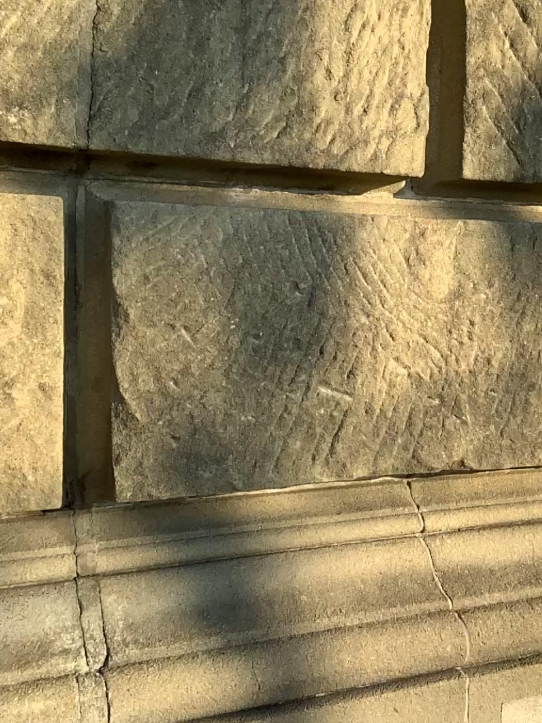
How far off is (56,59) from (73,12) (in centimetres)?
7

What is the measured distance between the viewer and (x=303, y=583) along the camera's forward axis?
4.77 feet

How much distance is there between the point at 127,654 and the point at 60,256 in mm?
583

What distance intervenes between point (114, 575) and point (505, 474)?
76cm

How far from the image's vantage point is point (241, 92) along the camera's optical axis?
52.7 inches

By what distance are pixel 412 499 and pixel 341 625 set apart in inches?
11.6

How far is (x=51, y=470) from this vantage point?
1.35m

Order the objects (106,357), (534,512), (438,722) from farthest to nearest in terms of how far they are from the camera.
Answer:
1. (534,512)
2. (438,722)
3. (106,357)

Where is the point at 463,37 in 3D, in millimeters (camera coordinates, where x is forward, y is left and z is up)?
(1487, -328, 552)

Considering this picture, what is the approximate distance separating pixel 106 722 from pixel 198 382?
1.58 ft

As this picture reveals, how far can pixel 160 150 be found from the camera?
130cm

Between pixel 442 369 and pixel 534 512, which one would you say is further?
pixel 534 512

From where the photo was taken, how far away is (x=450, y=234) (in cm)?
152

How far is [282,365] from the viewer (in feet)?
4.63

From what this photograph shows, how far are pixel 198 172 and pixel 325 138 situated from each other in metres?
0.21

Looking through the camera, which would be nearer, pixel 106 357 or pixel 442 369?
pixel 106 357

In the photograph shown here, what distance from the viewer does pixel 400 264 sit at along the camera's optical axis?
1.48m

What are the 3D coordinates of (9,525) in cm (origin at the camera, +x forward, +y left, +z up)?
(135, 38, -24)

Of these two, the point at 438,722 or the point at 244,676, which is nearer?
the point at 244,676

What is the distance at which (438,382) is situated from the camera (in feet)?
5.01

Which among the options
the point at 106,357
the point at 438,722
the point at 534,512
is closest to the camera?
the point at 106,357

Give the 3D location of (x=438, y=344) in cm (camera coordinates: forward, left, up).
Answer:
(152, -29, 3)

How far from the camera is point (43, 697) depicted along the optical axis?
1.22 metres
